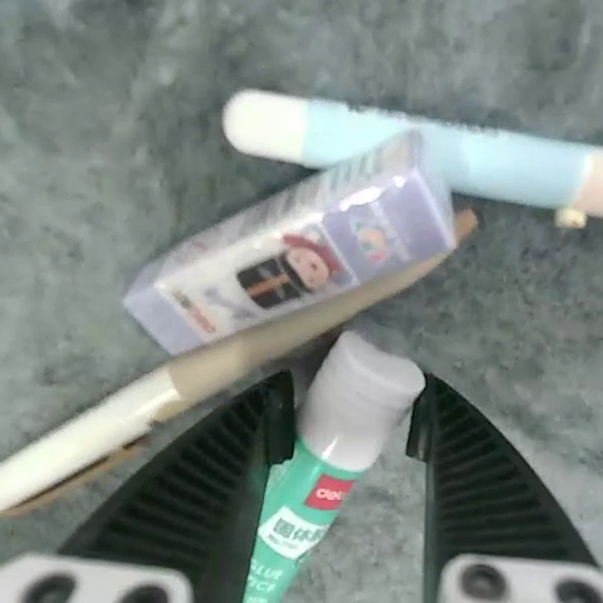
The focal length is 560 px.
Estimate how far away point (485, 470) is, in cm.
10.1
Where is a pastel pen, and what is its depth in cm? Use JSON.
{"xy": [38, 474], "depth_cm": 12.9}
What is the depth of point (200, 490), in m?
0.097
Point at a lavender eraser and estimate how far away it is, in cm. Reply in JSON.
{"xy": [371, 216], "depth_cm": 9.4}
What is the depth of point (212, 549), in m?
0.086
